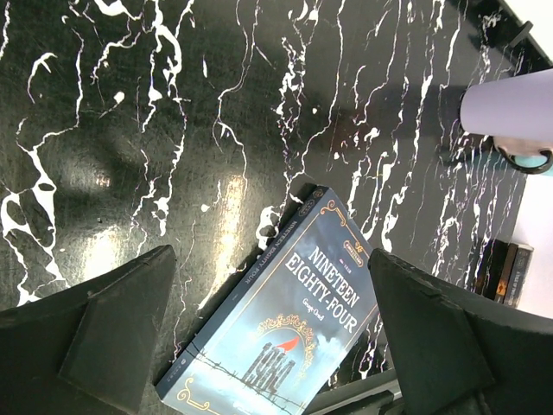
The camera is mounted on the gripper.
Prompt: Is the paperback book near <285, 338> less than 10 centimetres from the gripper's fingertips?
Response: no

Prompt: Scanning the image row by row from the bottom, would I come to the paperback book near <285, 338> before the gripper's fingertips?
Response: yes

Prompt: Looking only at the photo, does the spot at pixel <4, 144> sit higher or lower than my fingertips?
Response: higher

